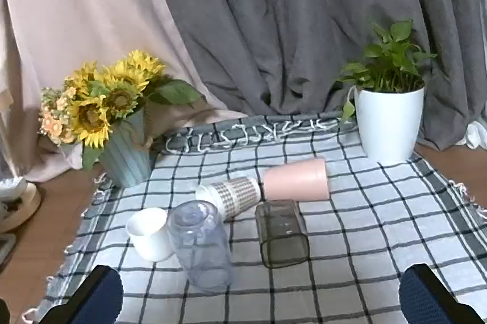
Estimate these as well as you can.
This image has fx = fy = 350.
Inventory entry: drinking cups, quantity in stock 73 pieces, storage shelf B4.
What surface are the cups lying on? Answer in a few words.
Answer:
A checked, fringed cloth
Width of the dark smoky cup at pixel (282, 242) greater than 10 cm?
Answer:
no
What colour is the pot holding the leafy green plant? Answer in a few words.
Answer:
White
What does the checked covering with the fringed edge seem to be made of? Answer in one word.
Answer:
Fabric
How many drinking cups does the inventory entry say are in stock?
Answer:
The entry says 73 pieces are in stock.
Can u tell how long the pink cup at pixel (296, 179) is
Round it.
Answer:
11 cm
